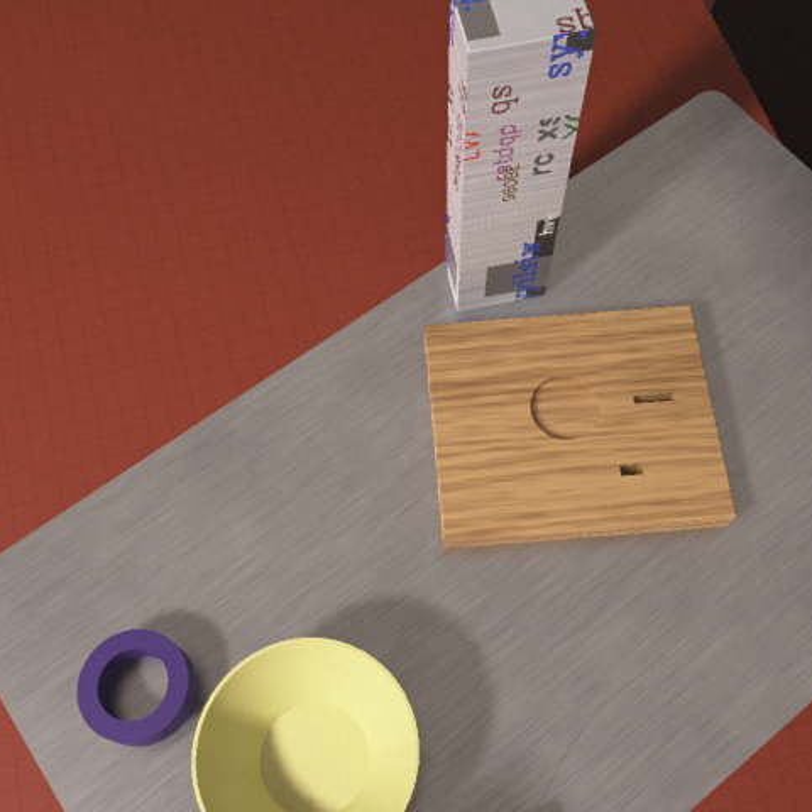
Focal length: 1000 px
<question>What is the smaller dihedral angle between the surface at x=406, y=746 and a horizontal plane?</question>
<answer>61 deg</answer>
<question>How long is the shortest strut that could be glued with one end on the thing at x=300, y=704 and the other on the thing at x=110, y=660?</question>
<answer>2.4 cm</answer>
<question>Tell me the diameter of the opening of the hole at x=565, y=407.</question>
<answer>3.6 cm</answer>
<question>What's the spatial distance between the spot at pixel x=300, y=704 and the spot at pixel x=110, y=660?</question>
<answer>8.9 cm</answer>
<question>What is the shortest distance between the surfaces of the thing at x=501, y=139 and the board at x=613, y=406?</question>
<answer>1.5 cm</answer>
